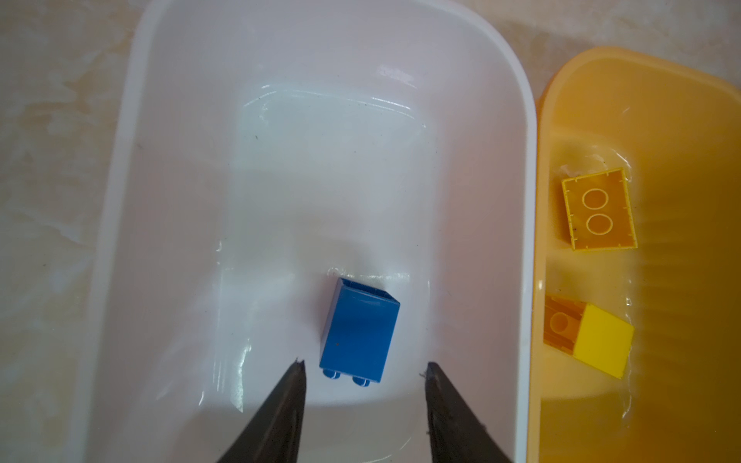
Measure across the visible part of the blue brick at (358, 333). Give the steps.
Real size ≈ 3.4 cm
Opposite edges: (325, 325), (391, 342)
Size in the image = √((391 − 325)² + (342 − 325)²) = 68 px
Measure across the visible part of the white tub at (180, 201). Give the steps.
Real size ≈ 16.3 cm
Opposite edges: (99, 231), (532, 231)
Size in the image = 532 − 99 = 433 px
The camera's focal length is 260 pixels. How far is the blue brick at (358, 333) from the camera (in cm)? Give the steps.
Distance = focal length × real size / size in the image = 260 × 3.4 / 68 = 13.0 cm
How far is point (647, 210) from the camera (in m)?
0.200
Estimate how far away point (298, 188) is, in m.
0.158
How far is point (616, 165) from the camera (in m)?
0.203
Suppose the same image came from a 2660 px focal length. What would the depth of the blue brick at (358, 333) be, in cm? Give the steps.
Distance = focal length × real size / size in the image = 2660 × 3.4 / 68 = 133.0 cm
